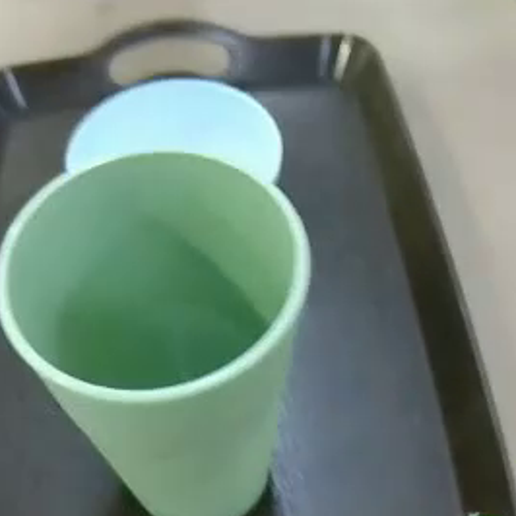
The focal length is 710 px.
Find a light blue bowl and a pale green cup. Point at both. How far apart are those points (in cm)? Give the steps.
Light blue bowl: pixel (169, 115), depth ≈ 38.0 cm
Pale green cup: pixel (152, 270), depth ≈ 25.3 cm
Difference across the image ≈ 9.5 cm
Depth difference = 38.0 - 25.3 = 12.7 cm
Distance = √(difference across the image² + depth difference²) = √(9.5² + 12.7²) = 15.9 cm
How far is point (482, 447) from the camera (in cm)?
30.4
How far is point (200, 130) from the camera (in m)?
0.372
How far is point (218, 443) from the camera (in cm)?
20.3
